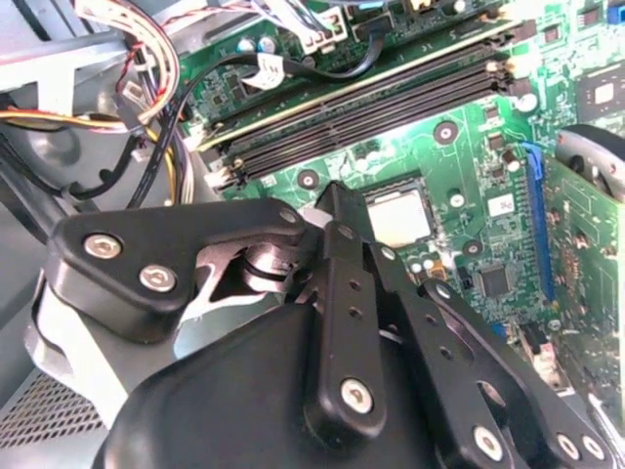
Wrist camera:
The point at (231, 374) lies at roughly 6.5 centimeters from the camera.
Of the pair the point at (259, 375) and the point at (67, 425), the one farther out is the point at (67, 425).
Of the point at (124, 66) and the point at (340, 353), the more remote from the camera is the point at (124, 66).
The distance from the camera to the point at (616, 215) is 13.7 centimeters.
